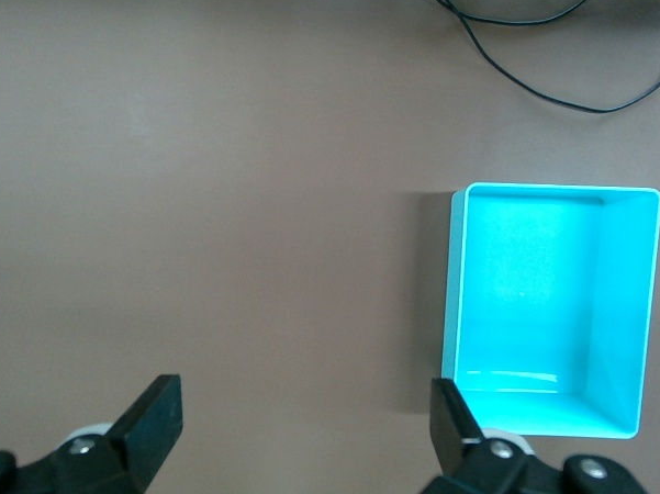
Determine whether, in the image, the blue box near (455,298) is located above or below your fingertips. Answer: Above
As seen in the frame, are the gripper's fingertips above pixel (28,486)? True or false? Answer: True
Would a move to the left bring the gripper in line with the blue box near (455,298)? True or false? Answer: False
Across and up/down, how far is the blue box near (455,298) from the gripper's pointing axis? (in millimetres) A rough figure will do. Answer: 170 millimeters to the right, 74 millimeters down
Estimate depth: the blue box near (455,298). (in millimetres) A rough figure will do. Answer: 564 millimeters
